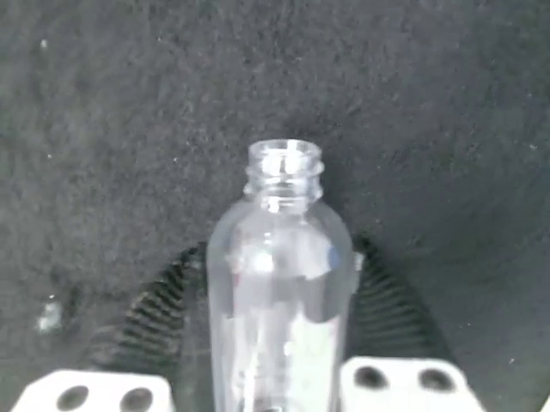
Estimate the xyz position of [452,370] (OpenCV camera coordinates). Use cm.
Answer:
(3.7, 3.3, 7.8)

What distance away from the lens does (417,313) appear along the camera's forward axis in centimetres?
9.4

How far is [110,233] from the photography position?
0.128m

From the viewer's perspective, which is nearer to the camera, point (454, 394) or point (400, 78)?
point (454, 394)

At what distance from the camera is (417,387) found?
0.075 metres

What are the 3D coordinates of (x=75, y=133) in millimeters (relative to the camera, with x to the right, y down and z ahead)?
(-57, -21, 115)

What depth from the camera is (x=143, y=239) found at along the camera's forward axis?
0.424 ft

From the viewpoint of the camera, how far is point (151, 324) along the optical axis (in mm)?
94

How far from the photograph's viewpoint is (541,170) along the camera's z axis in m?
0.124

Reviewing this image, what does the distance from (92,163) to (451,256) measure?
122 millimetres

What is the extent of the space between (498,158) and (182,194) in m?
0.099

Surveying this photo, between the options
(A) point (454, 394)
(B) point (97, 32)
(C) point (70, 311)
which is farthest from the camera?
(C) point (70, 311)

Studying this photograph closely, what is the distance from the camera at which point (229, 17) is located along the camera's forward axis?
104 mm

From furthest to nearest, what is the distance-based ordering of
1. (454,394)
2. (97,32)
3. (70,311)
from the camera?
(70,311) → (97,32) → (454,394)

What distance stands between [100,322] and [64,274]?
2.2cm

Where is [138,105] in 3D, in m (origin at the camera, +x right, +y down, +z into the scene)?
(-0.037, -0.028, 0.112)

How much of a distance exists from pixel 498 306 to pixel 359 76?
10.0cm

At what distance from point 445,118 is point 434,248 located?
0.147ft

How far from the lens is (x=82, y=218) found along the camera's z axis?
0.126m

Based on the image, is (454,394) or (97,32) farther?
(97,32)

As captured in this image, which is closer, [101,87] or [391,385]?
[391,385]

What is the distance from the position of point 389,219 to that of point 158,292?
0.076m

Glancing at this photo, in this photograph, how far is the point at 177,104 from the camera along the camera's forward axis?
0.112m
